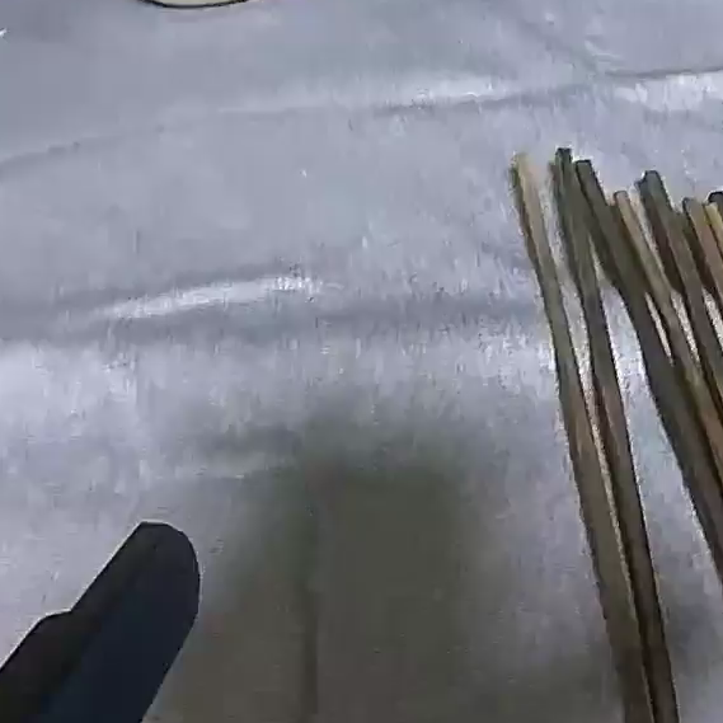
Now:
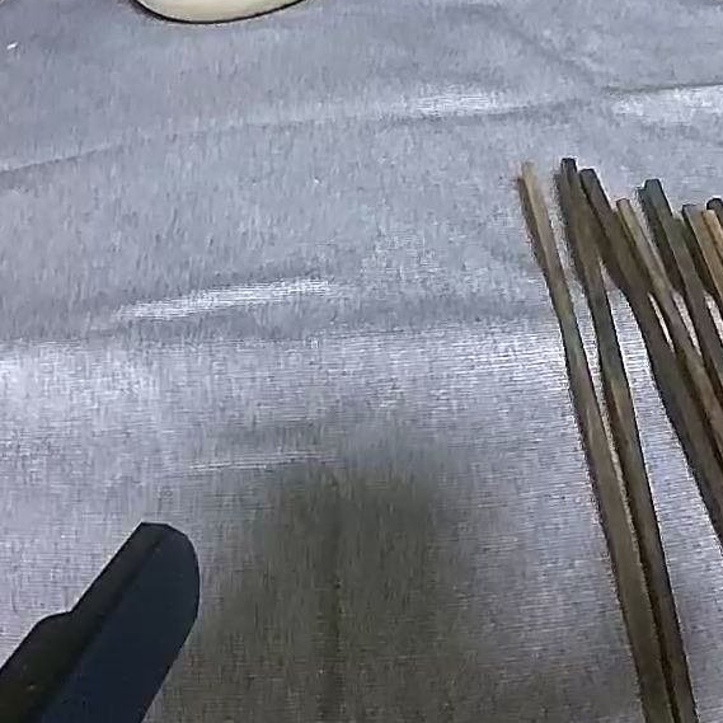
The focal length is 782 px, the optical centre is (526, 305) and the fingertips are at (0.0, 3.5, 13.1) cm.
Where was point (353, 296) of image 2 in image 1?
[337, 294]
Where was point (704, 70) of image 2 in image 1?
[711, 55]
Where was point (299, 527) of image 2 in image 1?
[281, 537]
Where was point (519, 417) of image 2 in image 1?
[506, 425]
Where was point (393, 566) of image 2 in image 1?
[375, 581]
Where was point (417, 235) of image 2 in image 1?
[405, 231]
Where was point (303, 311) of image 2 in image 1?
[284, 311]
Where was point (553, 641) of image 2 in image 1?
[537, 662]
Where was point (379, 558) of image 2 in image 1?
[360, 573]
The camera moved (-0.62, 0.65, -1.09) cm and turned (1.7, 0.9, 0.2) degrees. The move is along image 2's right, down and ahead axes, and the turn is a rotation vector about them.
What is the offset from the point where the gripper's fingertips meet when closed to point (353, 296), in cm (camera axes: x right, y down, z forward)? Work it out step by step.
In image 1: (337, 294)
Lens distortion: small
Corrected for the turn = (337, 294) rotated by (-1.7, -0.9, -0.2) degrees = (324, 318)
Parallax in x = 324 − 353 = -29 px
Pixels from centre = 324 − 526 = -202 px
Depth = (focal length × move right − pixels from centre × move ahead) ÷ parallax = (782 × (-0.62) − (-202) × (-1.09)) ÷ (-29) = (-484.84 − 220.18) ÷ (-29) = -705.02 ÷ (-29) = 24.3 cm
Right of the camera = (x − centre x) × depth ÷ focal length = (353 − 526) × 24.3 ÷ 782 = -5.4 cm
Down from the camera = (y − centre y) × depth ÷ focal length = (296 − 305) × 24.3 ÷ 782 = -0.3 cm
Offset = (right, down, depth) − fingertips = (-5.4, -0.3, 24.3) − (0.0, 3.5, 13.1) = (-5.4, -3.8, 11.2) cm
Between the fingers? no
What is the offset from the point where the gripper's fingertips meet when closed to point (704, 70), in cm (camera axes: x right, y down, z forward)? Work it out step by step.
In image 1: (711, 55)
Lens distortion: too large to triangulate
Estimated depth ≈ 34.0 cm
Right of the camera ≈ 8.1 cm
Down from the camera ≈ -10.7 cm
Offset = (right, down, depth) − fingertips = (8.1, -10.7, 34.0) − (0.0, 3.5, 13.1) = (8.1, -14.2, 20.9) cm
Between the fingers? no
